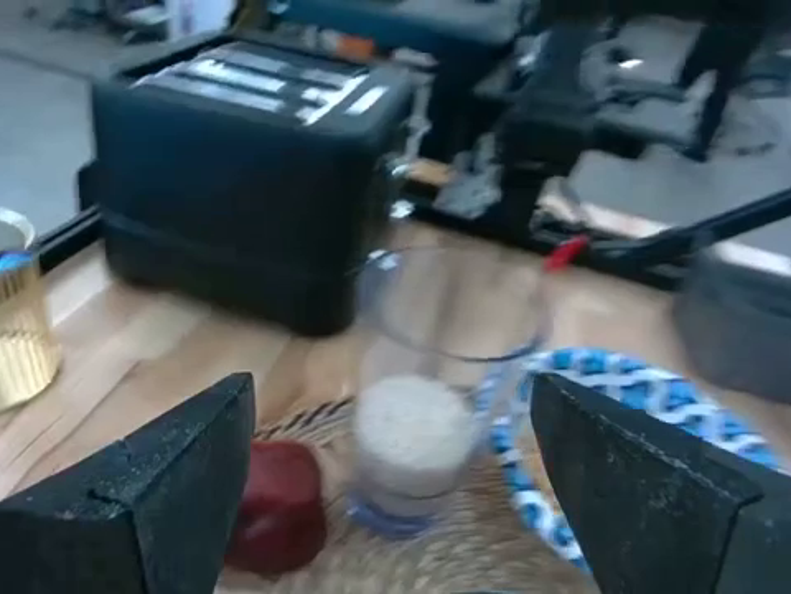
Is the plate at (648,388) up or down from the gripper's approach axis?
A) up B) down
B)
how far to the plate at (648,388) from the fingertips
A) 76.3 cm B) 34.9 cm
B)
